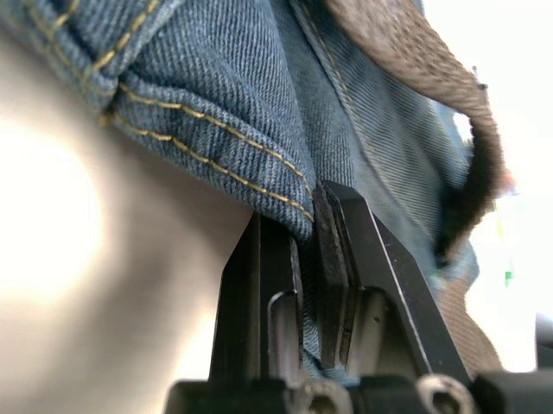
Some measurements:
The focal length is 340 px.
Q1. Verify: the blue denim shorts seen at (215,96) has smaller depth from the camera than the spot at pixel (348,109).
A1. Yes

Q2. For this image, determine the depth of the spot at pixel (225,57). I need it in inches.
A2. About 2.9 in

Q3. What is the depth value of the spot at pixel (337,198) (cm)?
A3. About 7.6 cm

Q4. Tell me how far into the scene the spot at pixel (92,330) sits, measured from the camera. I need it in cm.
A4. About 7.7 cm

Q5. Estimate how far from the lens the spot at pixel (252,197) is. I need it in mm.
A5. About 67 mm

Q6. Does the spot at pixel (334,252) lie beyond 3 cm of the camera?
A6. Yes

